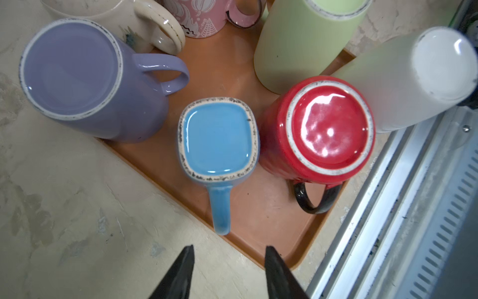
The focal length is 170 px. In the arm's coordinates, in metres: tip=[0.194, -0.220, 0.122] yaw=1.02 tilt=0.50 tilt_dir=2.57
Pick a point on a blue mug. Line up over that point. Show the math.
Blue mug: at (218, 139)
Spot straight below the gripper: (227, 219)
Offset right in the image ≈ -0.006 m
Offset up in the image ≈ 0.054 m
Image right, in the arm's axes = (cos(yaw), sin(yaw)) = (cos(1.02), sin(1.02)) = (0.523, 0.852)
Image up, in the arm's axes = (-sin(yaw), cos(yaw)) = (-0.852, 0.523)
Move = offset right × image right + offset up × image up = -0.006 × (0.523, 0.852) + 0.054 × (-0.852, 0.523) = (-0.049, 0.023) m
New position = tip + move = (0.194, -0.220) + (-0.049, 0.023) = (0.145, -0.197) m
Distance to move = √((-0.049)² + 0.023²) = 0.054 m
Lined up before moving (within 0.02 m)? 0.054 ≥ 0.02, so no
